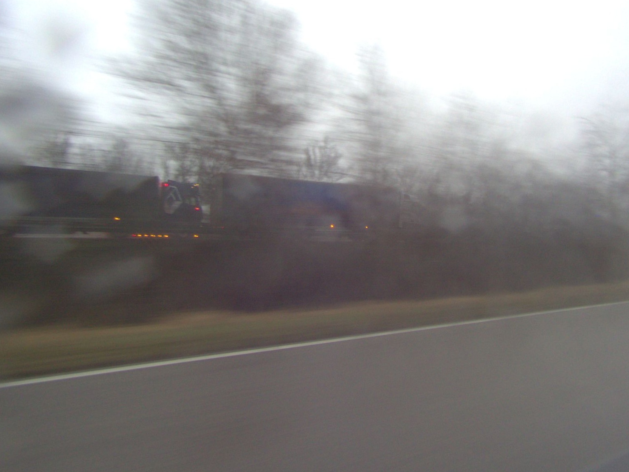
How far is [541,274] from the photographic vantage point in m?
15.6

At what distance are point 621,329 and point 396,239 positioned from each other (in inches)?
263

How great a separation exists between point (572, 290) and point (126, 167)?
12807 millimetres

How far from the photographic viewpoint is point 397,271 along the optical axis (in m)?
12.3

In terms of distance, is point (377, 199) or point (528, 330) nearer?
point (528, 330)

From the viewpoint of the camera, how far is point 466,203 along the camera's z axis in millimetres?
13923

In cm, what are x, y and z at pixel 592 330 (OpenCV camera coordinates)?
(462, 151, 648)

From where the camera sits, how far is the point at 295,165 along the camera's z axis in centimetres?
1107

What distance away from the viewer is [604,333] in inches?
248

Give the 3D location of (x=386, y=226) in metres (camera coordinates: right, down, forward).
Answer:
(2.36, -0.31, 13.04)

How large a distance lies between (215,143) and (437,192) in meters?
9.47

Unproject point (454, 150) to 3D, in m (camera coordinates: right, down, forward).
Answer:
(4.98, -2.91, 14.13)

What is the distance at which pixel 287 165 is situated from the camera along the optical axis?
435 inches

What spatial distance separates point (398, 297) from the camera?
11.2 m

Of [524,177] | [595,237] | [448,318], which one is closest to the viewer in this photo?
[448,318]

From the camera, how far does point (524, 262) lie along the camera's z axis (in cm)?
1487

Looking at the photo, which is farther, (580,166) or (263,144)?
(580,166)

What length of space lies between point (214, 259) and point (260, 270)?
129cm

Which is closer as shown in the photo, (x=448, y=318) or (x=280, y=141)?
(x=448, y=318)

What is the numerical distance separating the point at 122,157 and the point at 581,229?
1904 cm

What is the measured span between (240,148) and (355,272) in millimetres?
4514

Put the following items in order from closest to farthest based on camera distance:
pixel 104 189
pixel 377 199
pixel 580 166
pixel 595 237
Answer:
pixel 104 189 → pixel 377 199 → pixel 595 237 → pixel 580 166

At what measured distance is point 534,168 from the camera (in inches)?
639
